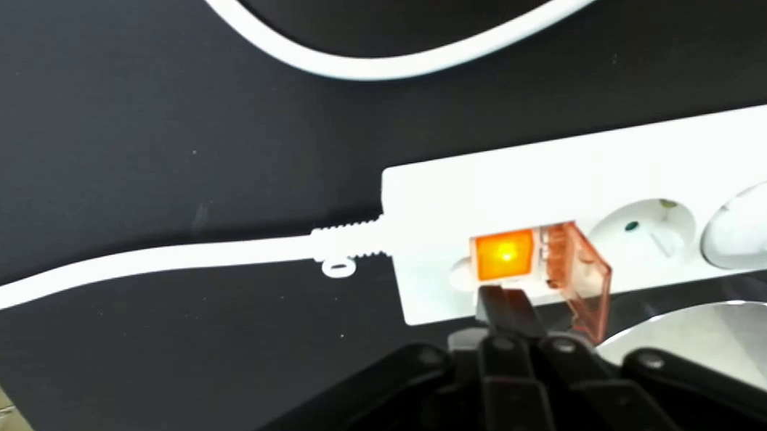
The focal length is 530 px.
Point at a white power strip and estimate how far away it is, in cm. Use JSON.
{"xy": [594, 180], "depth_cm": 18.0}
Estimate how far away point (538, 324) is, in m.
0.142
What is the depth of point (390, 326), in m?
0.260
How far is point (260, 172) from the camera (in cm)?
19.8
